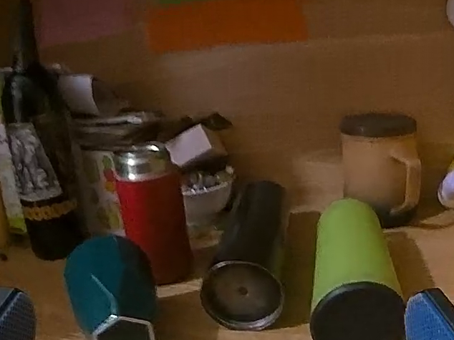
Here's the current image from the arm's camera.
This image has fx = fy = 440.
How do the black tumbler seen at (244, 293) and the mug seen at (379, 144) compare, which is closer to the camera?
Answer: black tumbler
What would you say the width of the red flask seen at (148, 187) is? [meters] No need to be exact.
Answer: 0.06
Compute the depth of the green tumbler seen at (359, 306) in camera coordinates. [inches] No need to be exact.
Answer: 10
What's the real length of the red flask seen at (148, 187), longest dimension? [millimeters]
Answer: 132
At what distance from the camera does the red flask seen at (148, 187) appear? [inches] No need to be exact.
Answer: 15
